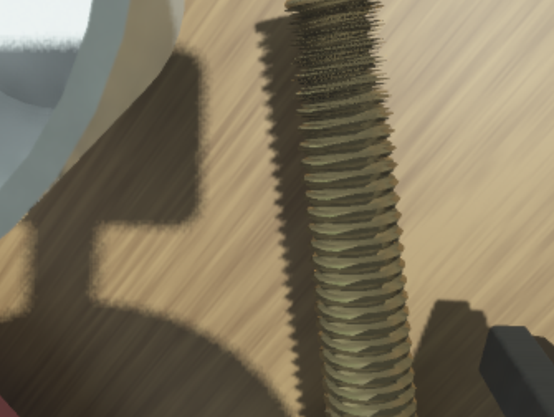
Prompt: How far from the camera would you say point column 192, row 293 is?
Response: 13.4 centimeters

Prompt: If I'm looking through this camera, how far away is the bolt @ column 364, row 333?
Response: 10.6 centimeters

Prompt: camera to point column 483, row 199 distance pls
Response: 12.6 centimeters

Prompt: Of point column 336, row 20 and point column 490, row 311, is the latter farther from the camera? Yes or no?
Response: yes

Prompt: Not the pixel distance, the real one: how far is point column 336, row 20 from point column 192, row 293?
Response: 6.6 centimeters

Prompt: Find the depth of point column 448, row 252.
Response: 12.9 centimeters

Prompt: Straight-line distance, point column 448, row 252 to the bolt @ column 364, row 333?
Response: 3.3 centimeters

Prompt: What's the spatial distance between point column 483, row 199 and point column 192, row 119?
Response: 5.8 centimeters

